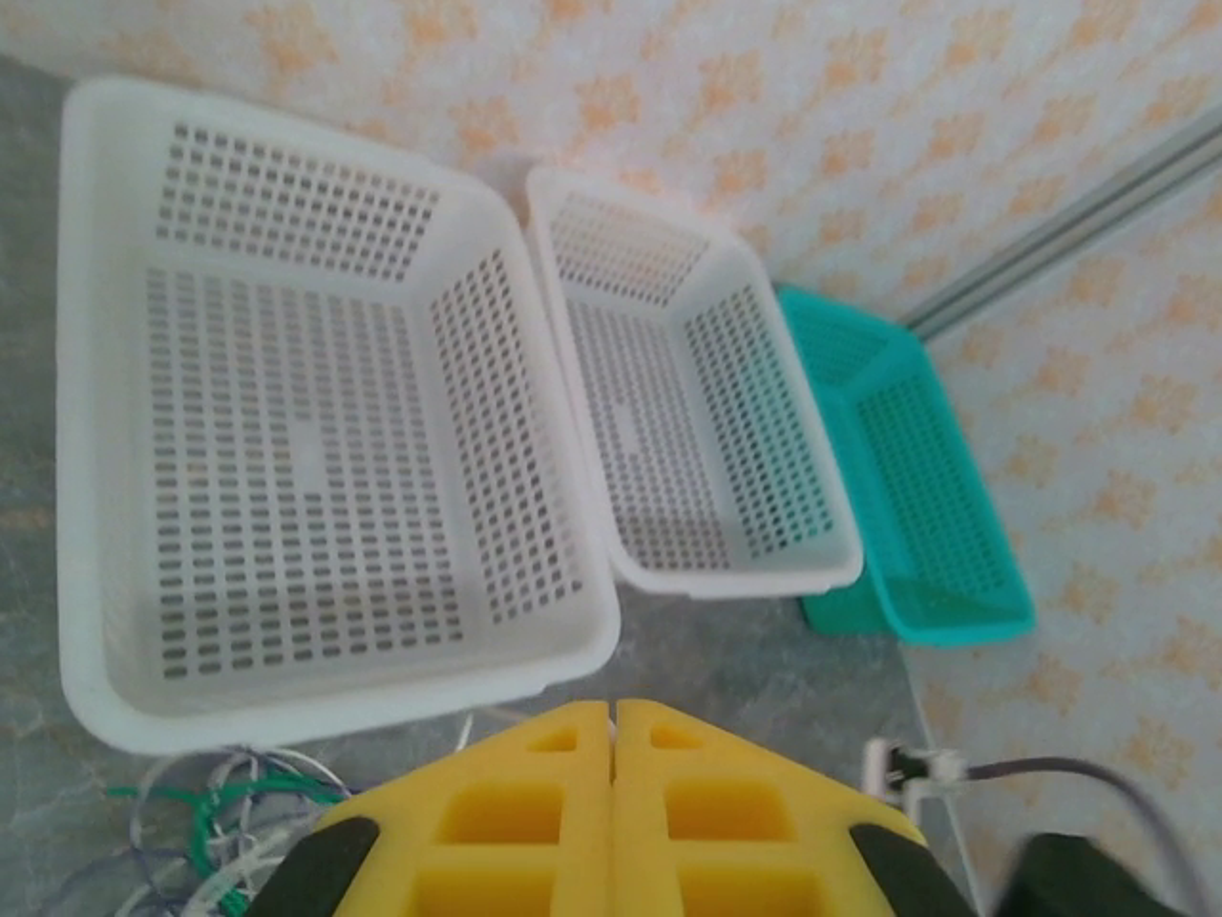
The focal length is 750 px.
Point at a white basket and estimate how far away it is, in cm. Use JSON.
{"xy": [325, 533], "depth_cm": 45.2}
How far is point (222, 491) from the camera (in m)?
0.427
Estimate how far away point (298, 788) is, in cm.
39.0
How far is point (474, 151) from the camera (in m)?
0.591
